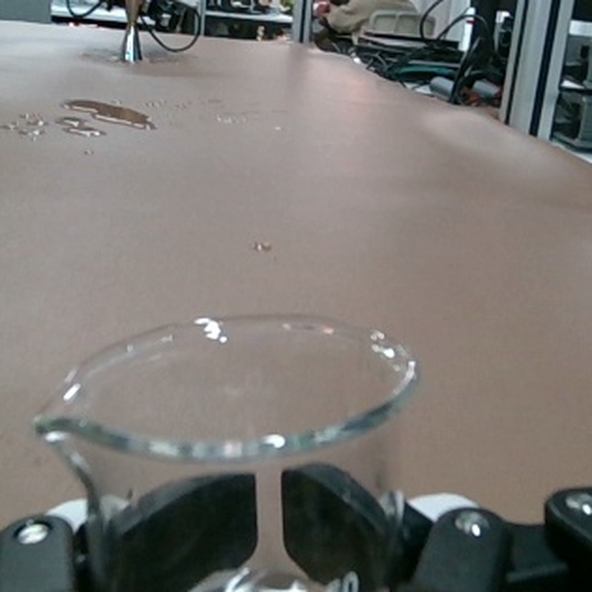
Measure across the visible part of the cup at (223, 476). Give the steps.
Real size ≈ 4.8 cm
Endpoints: (77, 476), (392, 476)
Size in the image = 392 - 77 = 315 px
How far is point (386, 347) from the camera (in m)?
0.214
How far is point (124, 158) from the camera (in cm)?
50.0
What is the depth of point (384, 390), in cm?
18.7
